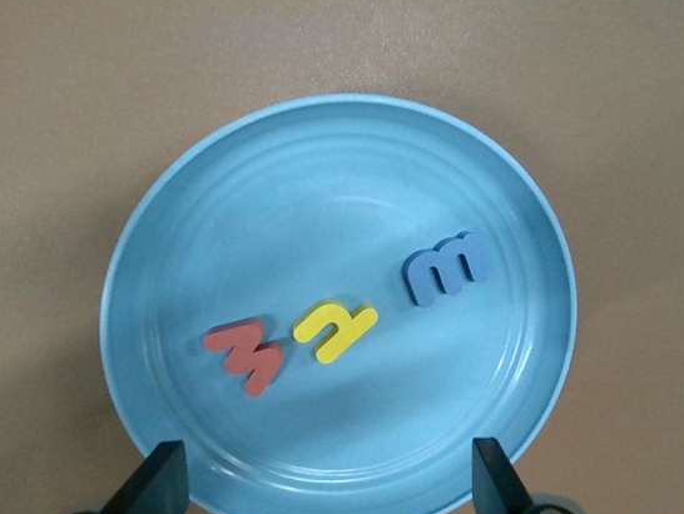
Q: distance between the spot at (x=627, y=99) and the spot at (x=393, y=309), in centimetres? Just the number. 13.9
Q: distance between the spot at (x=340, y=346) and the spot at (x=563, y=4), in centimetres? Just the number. 17.3
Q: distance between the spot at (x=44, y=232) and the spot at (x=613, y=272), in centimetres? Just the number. 25.5
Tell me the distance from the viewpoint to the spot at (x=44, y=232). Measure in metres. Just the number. 0.202
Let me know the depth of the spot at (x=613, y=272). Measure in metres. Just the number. 0.229
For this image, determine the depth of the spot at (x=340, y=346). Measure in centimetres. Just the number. 21.3
